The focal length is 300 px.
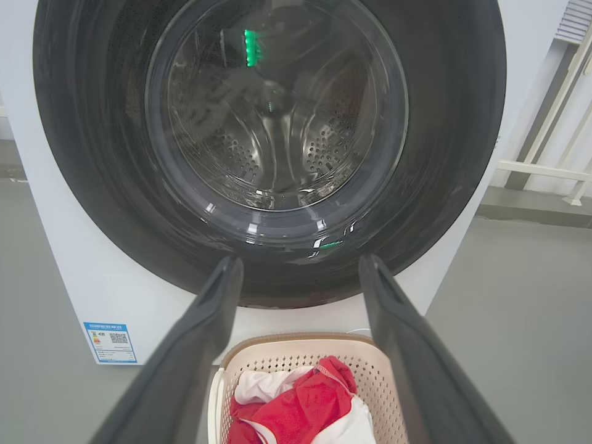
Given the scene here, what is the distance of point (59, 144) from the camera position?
0.30 metres

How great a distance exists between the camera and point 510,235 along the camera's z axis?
1172 millimetres

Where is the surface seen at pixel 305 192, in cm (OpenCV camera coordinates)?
(1.3, -4.1, 41.6)

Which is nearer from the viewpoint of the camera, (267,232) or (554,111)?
(267,232)

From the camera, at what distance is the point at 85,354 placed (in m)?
0.56

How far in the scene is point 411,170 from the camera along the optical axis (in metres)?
0.36

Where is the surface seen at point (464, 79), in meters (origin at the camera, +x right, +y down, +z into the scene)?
(0.172, -0.146, 0.300)

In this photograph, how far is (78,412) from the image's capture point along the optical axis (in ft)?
1.57

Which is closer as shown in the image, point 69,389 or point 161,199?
point 161,199

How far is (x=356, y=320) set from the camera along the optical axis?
0.52 meters

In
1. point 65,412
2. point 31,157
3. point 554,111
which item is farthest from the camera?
point 554,111

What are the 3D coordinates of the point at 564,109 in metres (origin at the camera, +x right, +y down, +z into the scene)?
(1.192, -0.500, 1.277)

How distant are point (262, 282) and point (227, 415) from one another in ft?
0.68

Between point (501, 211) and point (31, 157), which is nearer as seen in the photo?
point (31, 157)

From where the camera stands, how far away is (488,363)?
2.141 feet

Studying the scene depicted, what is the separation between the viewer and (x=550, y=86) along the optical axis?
120.0 cm

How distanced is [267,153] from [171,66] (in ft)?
0.47

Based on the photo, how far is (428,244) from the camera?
0.39 meters

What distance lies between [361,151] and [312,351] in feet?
1.11

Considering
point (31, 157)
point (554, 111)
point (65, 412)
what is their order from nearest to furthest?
point (31, 157)
point (65, 412)
point (554, 111)

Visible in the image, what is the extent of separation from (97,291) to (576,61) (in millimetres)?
1762

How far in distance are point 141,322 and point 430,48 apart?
1.775 feet

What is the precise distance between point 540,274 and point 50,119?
1.27 metres
